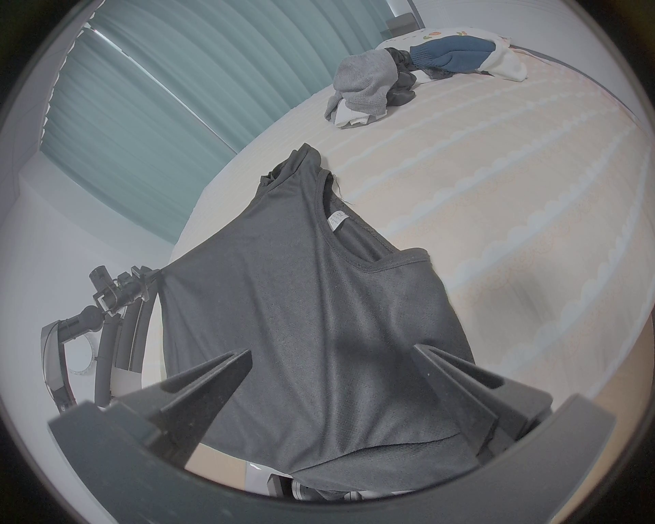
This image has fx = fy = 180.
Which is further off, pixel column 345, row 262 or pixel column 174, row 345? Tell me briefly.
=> It's pixel column 174, row 345.
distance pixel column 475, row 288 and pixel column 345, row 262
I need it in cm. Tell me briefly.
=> It comes to 11.8 cm.
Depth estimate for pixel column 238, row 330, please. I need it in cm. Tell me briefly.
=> Roughly 21.9 cm from the viewpoint.
